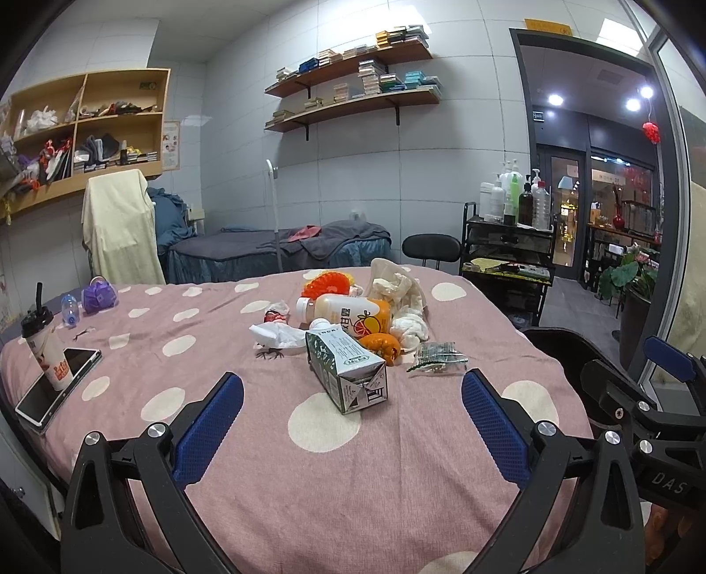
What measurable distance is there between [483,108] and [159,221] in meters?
2.53

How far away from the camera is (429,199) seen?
54.89 inches

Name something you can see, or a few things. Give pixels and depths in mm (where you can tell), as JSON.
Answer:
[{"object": "green-white carton", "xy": [349, 371], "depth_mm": 219}, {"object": "pink dotted blanket", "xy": [336, 481], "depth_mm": 165}, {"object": "clear green wrapper", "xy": [436, 358]}, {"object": "straw", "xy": [39, 294]}, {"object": "small bottle", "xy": [69, 310]}, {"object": "phone", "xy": [37, 401]}]

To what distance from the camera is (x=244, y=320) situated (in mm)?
489

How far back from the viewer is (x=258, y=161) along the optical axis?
1.98 metres

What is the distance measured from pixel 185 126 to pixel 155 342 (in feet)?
10.08

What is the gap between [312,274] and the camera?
675 mm

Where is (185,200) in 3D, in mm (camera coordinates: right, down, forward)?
(-1858, -1055, 2440)

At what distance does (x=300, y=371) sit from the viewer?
0.30 metres

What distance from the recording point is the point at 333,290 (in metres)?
0.44

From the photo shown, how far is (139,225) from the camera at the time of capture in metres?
1.14

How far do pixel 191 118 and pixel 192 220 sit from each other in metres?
1.27

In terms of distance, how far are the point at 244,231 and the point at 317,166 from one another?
921 millimetres

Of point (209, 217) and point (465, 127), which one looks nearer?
point (465, 127)

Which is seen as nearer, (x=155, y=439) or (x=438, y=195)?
(x=155, y=439)

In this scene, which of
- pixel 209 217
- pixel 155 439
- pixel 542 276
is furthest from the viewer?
pixel 209 217

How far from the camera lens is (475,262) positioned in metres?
0.83

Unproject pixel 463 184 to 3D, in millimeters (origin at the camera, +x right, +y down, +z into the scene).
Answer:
(573, -588, 1264)
